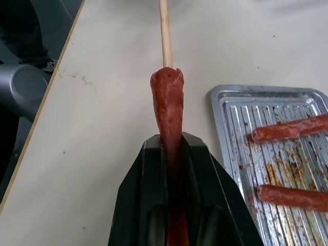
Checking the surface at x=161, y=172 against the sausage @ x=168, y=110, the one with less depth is the surface at x=161, y=172.
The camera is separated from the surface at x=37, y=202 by 6.2 inches.
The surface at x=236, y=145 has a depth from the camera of 7.8 inches.
